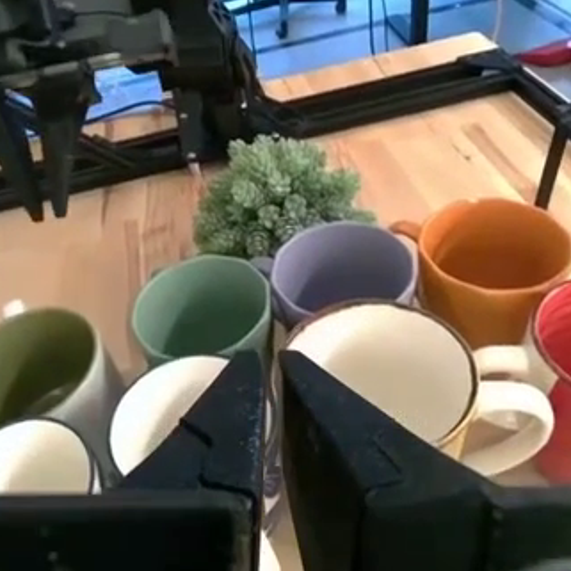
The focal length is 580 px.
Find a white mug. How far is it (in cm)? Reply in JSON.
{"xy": [399, 356], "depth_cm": 29.4}
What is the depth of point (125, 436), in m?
0.287
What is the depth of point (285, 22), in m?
3.172
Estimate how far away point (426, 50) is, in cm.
85.3
